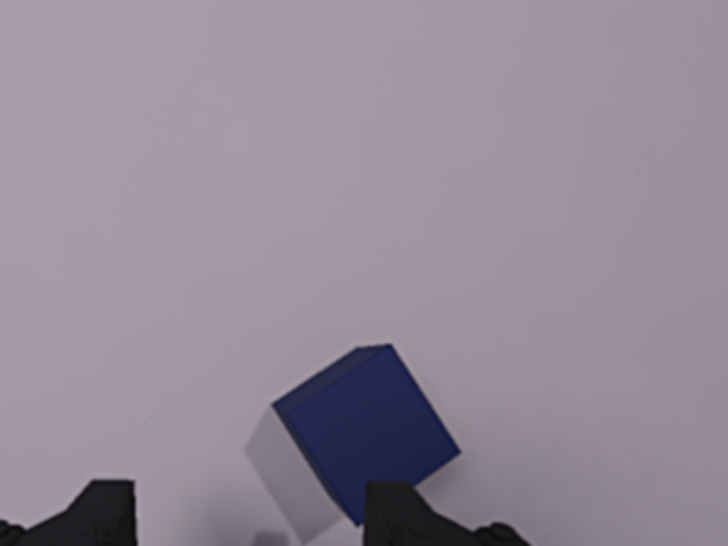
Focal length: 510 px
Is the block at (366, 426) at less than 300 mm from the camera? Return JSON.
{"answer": true}

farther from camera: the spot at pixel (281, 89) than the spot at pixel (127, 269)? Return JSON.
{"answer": true}

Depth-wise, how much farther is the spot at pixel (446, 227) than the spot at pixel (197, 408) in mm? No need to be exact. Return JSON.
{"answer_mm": 41}

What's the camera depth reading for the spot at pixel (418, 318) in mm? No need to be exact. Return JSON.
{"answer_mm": 207}

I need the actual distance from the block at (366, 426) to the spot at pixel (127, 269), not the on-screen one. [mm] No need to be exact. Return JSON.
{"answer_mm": 102}

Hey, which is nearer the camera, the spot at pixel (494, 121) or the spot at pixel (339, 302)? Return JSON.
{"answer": "spot at pixel (339, 302)"}

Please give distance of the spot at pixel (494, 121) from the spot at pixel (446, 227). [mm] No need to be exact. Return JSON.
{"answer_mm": 50}

